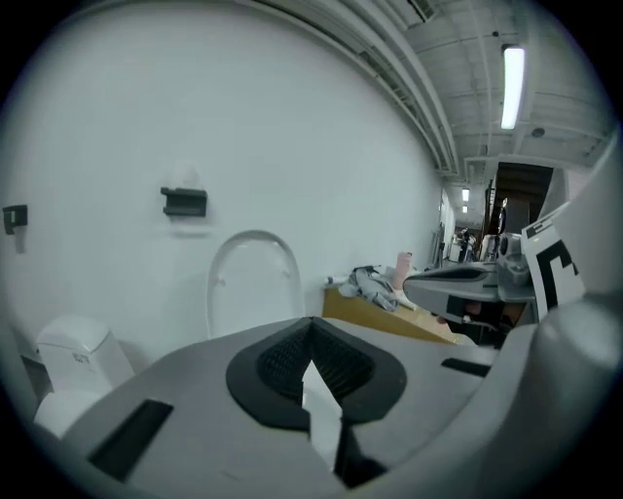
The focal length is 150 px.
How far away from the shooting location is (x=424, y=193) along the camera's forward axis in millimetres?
1988

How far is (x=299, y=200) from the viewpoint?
0.777 metres

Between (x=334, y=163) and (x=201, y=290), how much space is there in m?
1.029

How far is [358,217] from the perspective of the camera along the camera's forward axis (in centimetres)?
107.3

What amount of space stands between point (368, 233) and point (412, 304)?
666 mm

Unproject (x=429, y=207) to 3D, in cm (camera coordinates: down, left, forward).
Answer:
(-75.7, -225.9, 225.6)

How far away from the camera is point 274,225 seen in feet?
2.385

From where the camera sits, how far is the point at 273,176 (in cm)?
67.3

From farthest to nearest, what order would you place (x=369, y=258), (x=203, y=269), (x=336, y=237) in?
1. (x=369, y=258)
2. (x=336, y=237)
3. (x=203, y=269)

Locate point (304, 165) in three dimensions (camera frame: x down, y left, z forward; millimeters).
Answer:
(-455, 29, 749)

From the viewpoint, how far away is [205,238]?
55.8cm

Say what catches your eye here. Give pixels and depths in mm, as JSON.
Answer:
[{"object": "black fixture", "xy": [184, 201], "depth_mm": 456}, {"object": "raised seat", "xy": [255, 284], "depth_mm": 519}]

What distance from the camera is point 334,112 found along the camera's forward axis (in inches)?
30.74

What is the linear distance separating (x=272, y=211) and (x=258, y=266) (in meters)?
0.308

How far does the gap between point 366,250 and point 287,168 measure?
2.957 ft

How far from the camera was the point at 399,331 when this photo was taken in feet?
1.848

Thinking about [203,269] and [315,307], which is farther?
[315,307]

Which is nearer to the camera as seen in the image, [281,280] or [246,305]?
[246,305]
